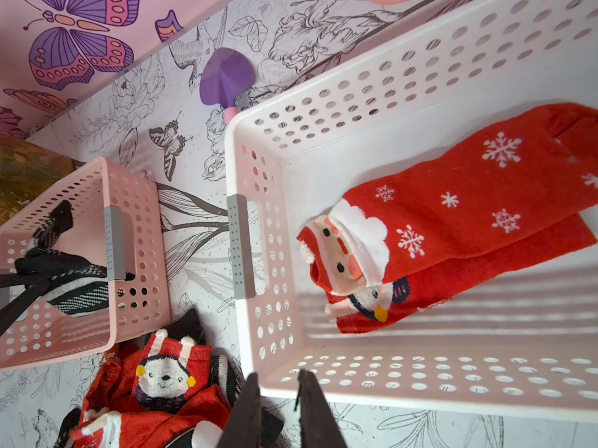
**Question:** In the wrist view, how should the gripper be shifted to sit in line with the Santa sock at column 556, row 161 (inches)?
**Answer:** 6.8 in to the right, 2.0 in up

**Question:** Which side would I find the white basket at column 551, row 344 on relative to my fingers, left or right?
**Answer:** right

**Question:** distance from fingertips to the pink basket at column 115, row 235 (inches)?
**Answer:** 10.9 in

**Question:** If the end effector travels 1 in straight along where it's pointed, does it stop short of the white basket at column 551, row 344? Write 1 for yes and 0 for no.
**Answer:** 1

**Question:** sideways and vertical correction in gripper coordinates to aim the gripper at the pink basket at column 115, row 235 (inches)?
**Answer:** 7.2 in to the left, 1.8 in down

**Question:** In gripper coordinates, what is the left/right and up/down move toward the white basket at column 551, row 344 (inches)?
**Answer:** 7.3 in to the right, 2.2 in down

